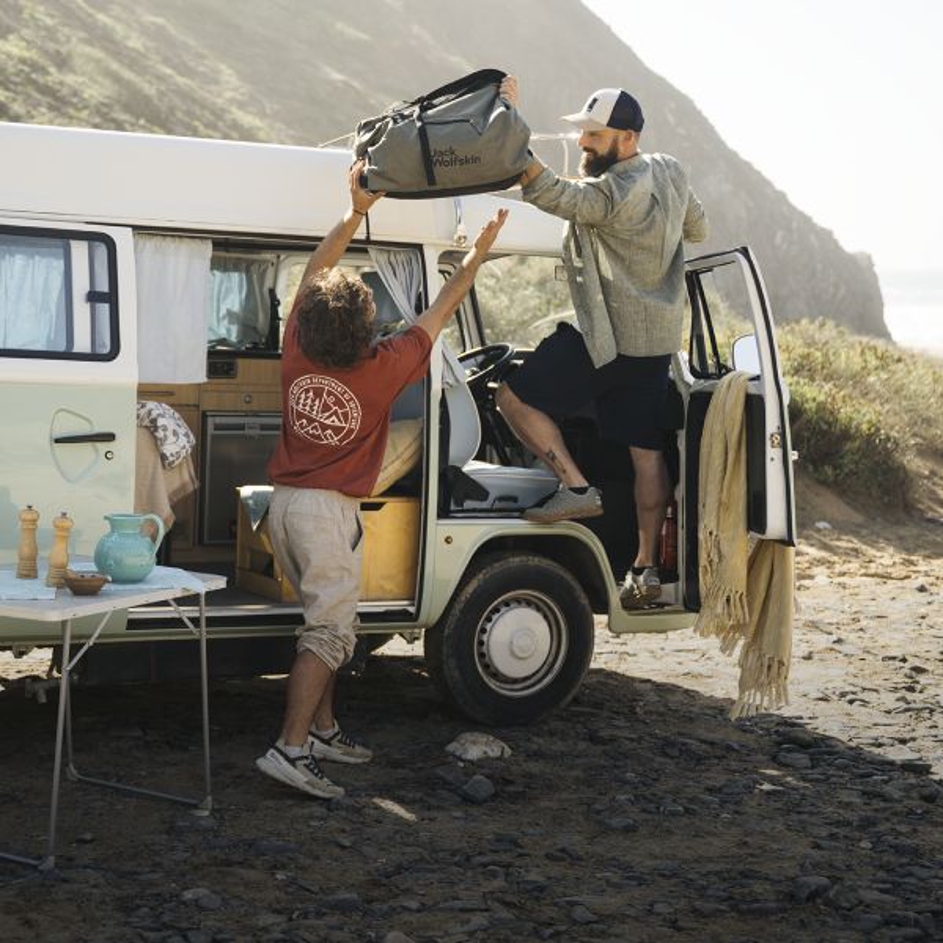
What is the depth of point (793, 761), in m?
7.191
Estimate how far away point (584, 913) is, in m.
5.066
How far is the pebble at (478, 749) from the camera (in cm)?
703.5
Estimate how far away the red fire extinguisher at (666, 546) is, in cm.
771.1
